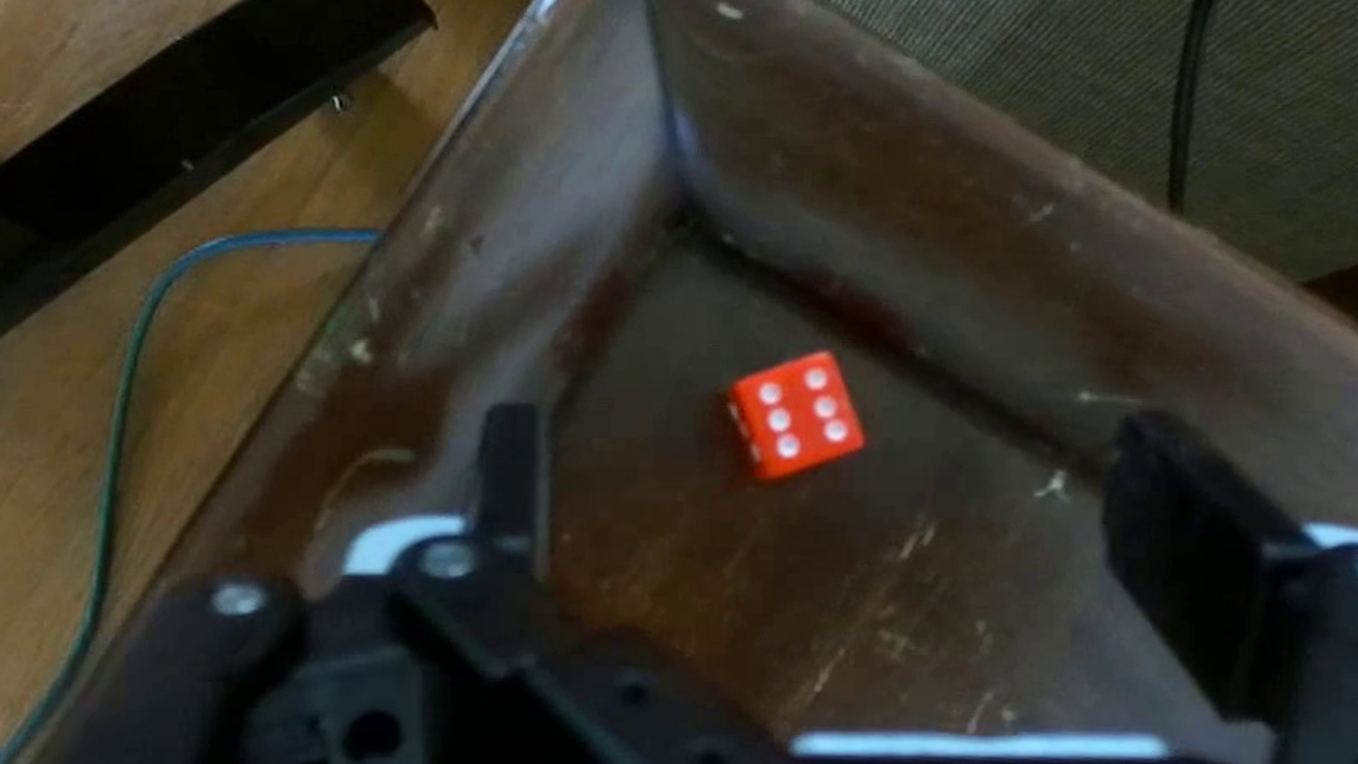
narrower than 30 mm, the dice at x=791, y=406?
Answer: yes
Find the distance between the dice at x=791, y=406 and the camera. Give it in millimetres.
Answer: 184 mm
